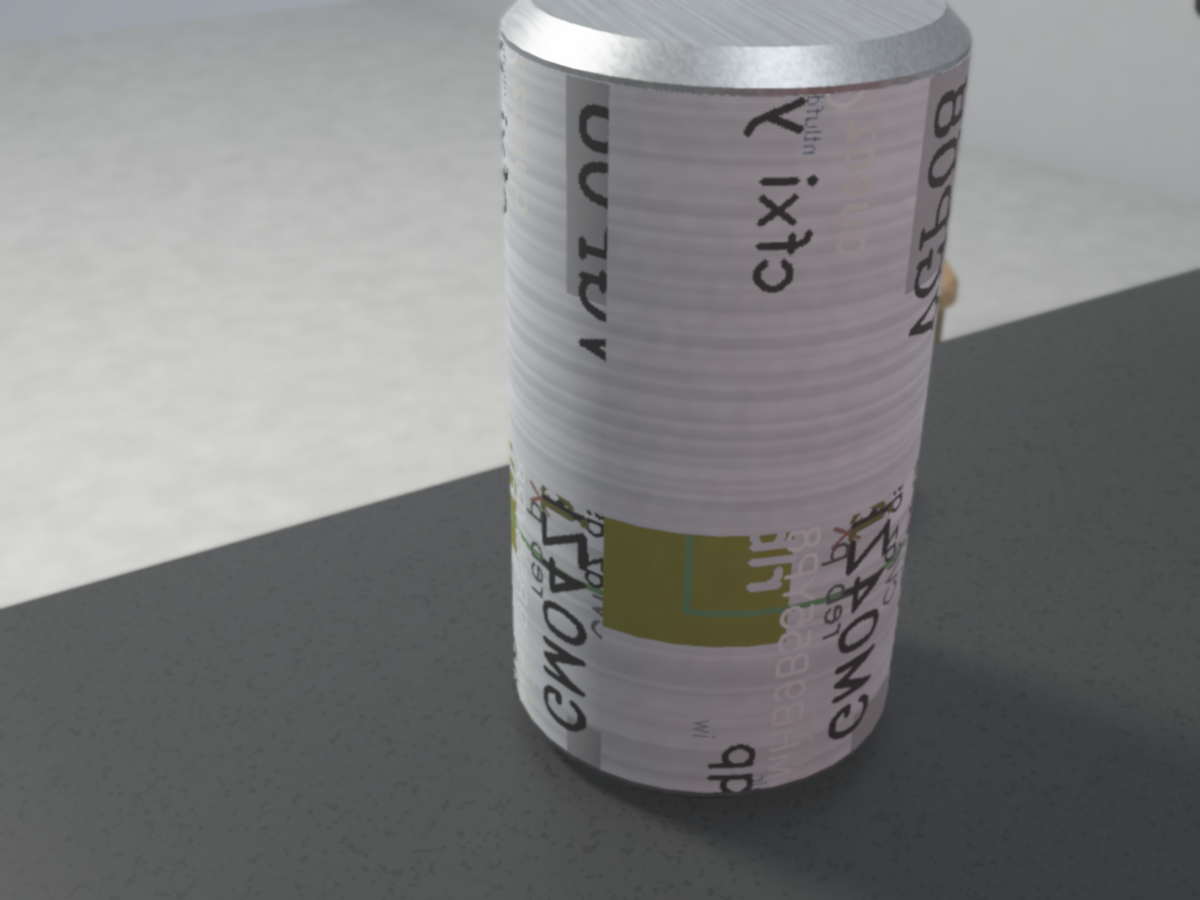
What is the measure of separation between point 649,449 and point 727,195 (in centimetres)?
3.9

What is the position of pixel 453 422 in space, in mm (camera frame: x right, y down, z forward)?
(-221, -42, 2240)

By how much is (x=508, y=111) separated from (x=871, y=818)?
125mm

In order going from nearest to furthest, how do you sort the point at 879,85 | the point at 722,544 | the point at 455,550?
1. the point at 879,85
2. the point at 722,544
3. the point at 455,550

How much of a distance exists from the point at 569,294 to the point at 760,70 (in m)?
0.041

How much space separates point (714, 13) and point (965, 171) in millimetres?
3242

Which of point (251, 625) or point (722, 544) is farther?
point (251, 625)

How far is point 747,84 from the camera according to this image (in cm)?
18.1

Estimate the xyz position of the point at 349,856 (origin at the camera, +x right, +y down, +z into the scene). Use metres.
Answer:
(-0.039, 0.063, 0.230)

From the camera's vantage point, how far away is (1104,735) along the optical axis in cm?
25.7

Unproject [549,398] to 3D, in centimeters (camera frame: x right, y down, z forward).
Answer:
(-0.7, -0.7, 21.5)

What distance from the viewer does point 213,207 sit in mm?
3043

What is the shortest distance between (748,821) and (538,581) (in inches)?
2.02

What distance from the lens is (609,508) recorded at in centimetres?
21.5

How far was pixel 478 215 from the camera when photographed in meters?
3.018

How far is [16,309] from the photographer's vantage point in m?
2.587

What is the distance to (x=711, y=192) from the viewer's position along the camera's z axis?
188 millimetres

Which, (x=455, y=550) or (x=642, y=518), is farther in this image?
(x=455, y=550)

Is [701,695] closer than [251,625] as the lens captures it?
Yes

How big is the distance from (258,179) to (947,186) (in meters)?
3.141

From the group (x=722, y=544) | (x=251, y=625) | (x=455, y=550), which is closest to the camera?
(x=722, y=544)

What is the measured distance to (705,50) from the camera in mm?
183

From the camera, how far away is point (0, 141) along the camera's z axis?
3410mm
